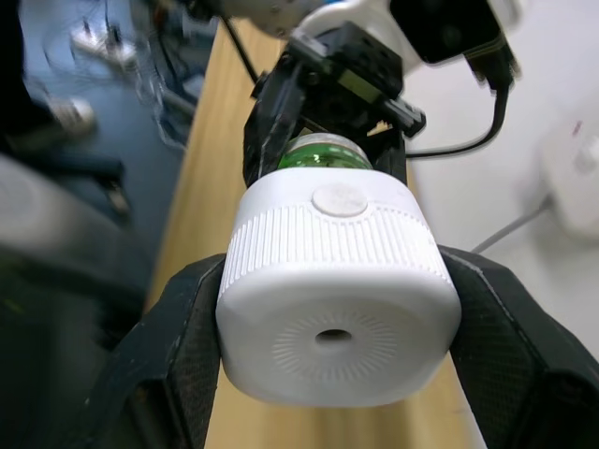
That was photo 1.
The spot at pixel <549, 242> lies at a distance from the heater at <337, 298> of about 284 mm.
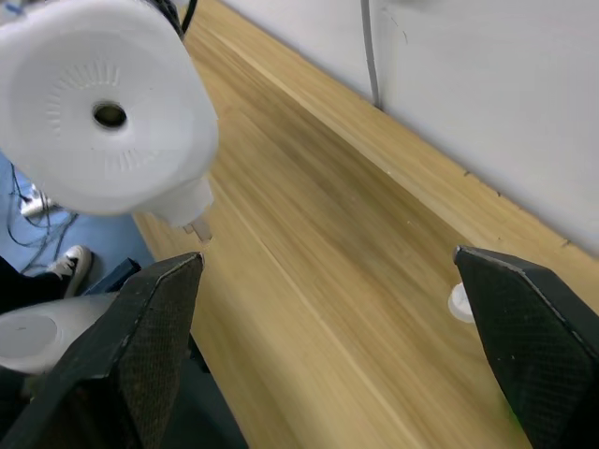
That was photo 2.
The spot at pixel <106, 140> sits 101 mm from the camera.
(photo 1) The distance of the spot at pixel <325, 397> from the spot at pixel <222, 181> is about 328 mm.
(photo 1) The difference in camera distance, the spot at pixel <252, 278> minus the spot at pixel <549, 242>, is -212 mm.
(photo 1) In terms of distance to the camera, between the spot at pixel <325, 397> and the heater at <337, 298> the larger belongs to the spot at pixel <325, 397>.
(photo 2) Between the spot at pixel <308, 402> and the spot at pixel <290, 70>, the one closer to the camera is the spot at pixel <308, 402>.
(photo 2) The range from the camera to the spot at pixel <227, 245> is 355 mm.
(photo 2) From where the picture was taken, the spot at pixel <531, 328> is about 70 mm away.
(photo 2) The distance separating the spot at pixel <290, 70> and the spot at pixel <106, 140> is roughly 412 mm.
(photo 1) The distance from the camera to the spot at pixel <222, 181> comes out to 398 mm.
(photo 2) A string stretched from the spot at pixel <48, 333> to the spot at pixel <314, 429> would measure 311 mm.
